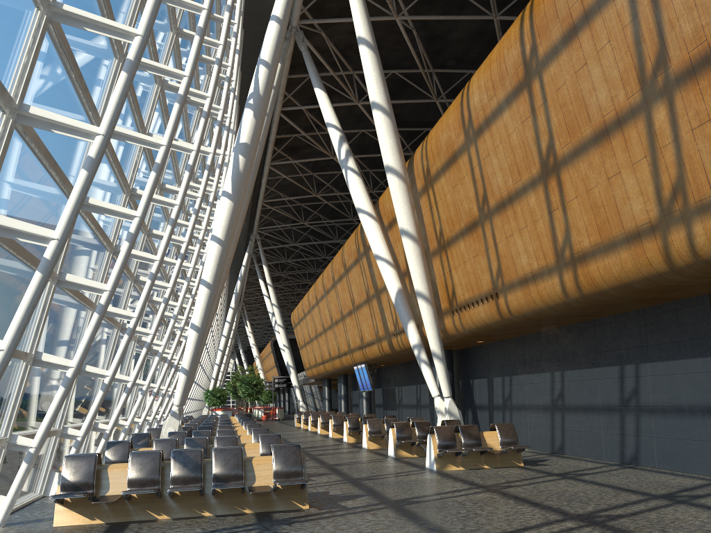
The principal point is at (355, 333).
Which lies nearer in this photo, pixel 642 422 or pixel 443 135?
pixel 642 422

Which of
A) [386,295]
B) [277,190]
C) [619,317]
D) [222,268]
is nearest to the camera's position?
[619,317]

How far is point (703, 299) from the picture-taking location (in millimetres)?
10308

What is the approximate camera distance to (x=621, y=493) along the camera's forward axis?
347 inches

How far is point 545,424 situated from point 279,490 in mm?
9061

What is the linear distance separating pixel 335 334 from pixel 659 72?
80.1ft

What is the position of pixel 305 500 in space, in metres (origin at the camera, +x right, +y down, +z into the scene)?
(-0.69, 2.31, 8.45)

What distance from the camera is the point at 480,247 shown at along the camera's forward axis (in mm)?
13839

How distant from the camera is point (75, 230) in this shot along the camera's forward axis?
348 inches

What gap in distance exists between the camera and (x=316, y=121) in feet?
110

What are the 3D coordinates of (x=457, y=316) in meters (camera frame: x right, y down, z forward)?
(2.69, -0.42, 16.05)

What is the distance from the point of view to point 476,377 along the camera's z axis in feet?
64.1

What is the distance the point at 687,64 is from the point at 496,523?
6000 mm

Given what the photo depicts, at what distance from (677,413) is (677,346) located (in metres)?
1.20

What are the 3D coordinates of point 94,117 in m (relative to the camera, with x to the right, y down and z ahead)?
(-3.56, -2.93, 8.33)

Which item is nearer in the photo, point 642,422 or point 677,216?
point 677,216

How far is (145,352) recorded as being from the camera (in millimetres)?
13554

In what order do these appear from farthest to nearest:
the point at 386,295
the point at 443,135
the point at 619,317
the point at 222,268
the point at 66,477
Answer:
the point at 386,295 > the point at 222,268 > the point at 443,135 > the point at 619,317 > the point at 66,477

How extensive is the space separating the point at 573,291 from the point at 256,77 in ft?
31.1

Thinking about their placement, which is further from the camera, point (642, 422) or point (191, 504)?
point (642, 422)

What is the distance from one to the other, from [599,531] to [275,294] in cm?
4256

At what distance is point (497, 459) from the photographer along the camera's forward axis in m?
12.6

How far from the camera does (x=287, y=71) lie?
24.4m
